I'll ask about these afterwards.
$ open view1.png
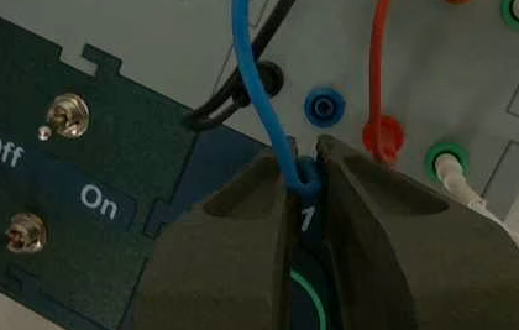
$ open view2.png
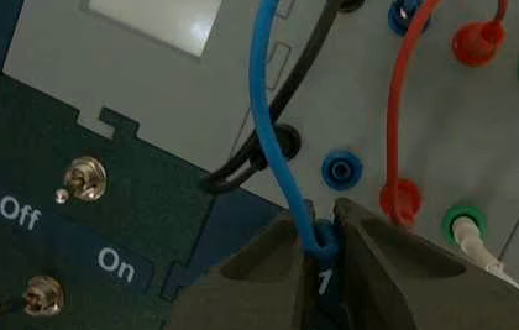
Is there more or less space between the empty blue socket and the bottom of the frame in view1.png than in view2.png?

more

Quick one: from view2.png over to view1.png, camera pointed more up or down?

down

